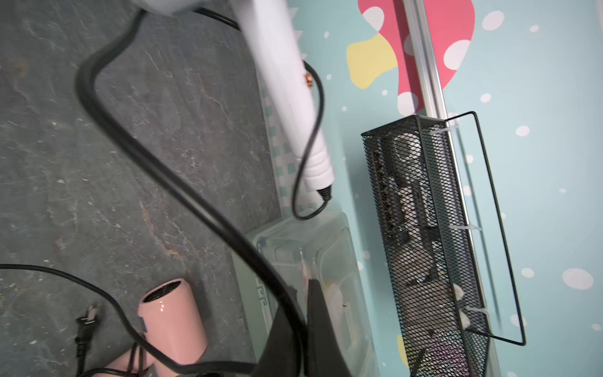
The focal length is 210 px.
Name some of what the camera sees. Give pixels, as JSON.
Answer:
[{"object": "cord", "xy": [163, 171]}]

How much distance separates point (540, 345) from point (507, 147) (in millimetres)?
326

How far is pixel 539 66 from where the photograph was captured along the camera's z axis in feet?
1.111

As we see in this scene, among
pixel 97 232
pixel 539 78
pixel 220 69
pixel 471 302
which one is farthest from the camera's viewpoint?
pixel 220 69

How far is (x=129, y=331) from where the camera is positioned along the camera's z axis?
12.74 inches

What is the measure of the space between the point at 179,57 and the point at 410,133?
0.477 m

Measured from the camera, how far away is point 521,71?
0.351m

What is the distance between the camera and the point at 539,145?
34.8cm

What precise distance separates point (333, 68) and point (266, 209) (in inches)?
15.15

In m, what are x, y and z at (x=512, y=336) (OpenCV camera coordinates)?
(0.397, 0.265, 0.388)

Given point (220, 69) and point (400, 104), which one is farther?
point (220, 69)

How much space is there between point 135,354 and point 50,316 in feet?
0.375

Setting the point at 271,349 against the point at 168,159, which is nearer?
the point at 271,349

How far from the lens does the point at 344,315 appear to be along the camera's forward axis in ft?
1.410

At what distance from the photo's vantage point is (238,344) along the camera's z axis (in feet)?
1.525

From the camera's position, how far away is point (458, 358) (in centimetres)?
28.4

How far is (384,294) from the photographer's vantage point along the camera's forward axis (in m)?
0.520

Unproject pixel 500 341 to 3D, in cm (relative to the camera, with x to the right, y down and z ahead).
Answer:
(38.7, 28.2, 40.1)
